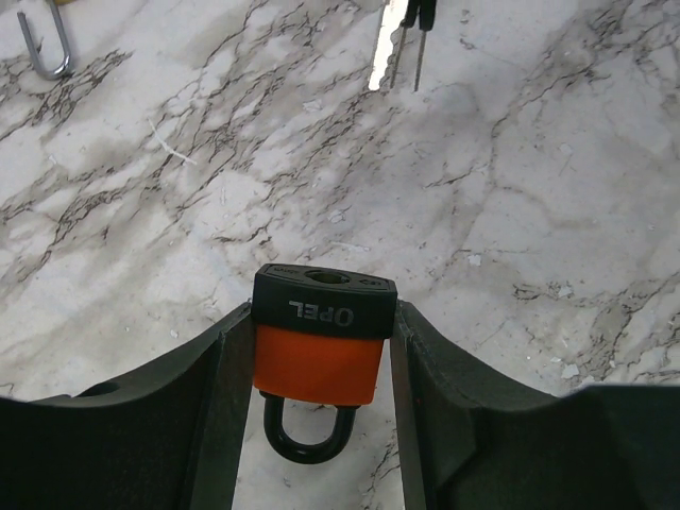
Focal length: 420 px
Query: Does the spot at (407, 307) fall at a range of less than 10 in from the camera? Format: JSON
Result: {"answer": true}
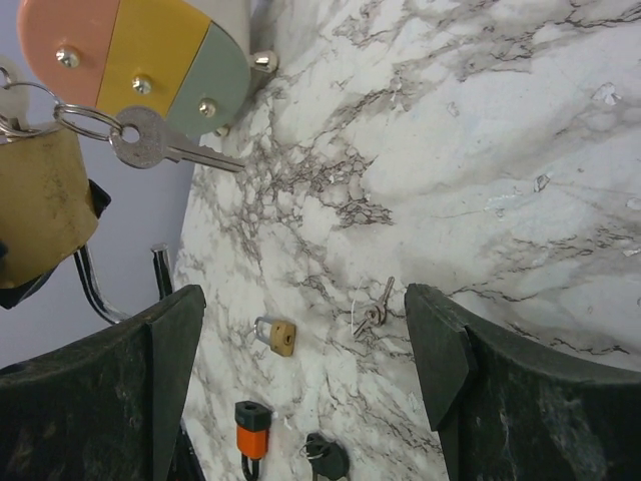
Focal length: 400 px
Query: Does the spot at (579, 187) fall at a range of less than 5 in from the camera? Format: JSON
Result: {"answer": false}
